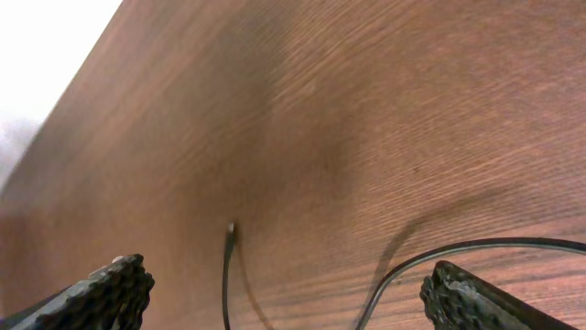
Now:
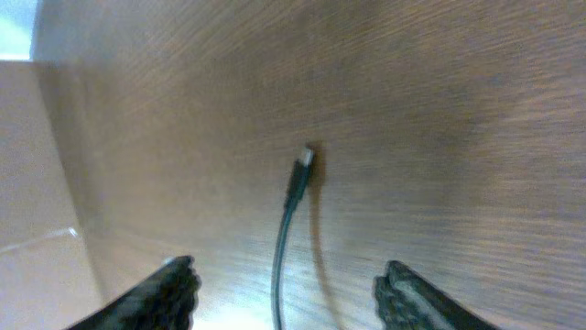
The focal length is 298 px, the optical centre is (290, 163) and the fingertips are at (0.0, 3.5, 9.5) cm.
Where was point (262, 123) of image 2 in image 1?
[201, 218]
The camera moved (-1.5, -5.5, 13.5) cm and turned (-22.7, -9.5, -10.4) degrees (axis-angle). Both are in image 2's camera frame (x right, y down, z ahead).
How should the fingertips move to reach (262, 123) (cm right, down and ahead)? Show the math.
Match in image 1: (201, 218)
Lens distortion: small
Corrected for the turn = (201, 218) rotated by (22.7, 9.5, 10.4) degrees = (255, 87)
Parallax in y = 87 - 123 = -36 px
Pixels from centre = 87 - 163 = -76 px
Depth = (focal length * move down - pixels from centre * move ahead) / parallax = (298 * (-5.5) - (-76) * 13.5) / (-36) = (-1639 - (-1026)) / (-36) = -613 / (-36) = 17.0 cm
Right of the camera = (x - centre x) * depth / focal length = (262 - 290) * 17.0 / 298 = -1.6 cm
Down from the camera = (y - centre y) * depth / focal length = (123 - 163) * 17.0 / 298 = -2.3 cm
Offset = (right, down, depth) - fingertips = (-1.6, -2.3, 17.0) - (0.0, 3.5, 9.5) = (-1.6, -5.8, 7.5) cm
Would the fingertips close on that exact spot? no
